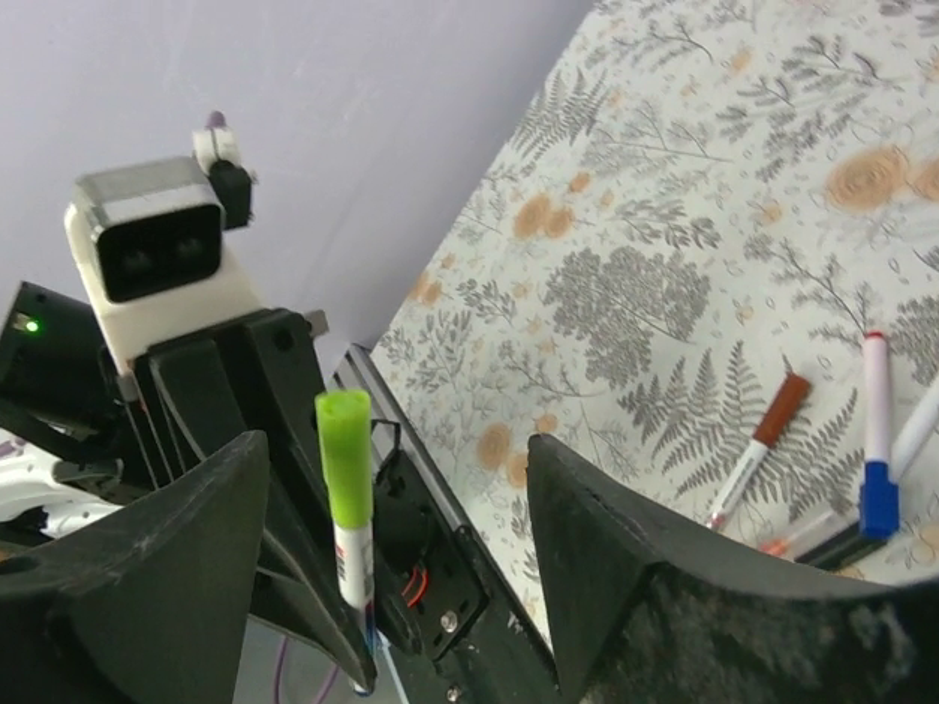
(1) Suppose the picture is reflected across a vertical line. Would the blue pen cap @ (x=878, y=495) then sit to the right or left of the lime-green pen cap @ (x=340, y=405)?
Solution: left
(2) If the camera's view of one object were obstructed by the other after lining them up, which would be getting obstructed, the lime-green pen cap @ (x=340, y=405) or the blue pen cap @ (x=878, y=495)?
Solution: the blue pen cap
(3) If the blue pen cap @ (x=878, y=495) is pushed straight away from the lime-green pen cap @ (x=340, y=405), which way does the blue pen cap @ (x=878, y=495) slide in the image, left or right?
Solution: right
